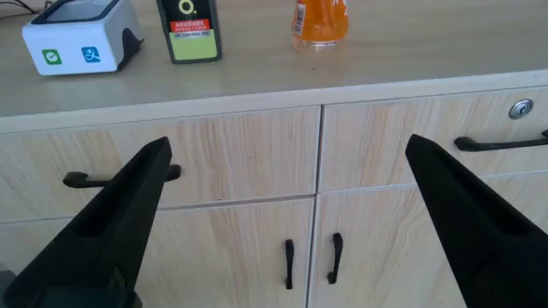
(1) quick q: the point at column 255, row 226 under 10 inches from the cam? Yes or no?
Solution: no
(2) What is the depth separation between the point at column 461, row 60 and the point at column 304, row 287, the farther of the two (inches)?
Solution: 7.4 inches
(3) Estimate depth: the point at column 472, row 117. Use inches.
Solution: 12.5 inches
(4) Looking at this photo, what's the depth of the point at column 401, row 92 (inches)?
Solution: 11.6 inches
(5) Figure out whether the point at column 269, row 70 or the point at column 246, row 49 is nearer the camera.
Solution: the point at column 269, row 70
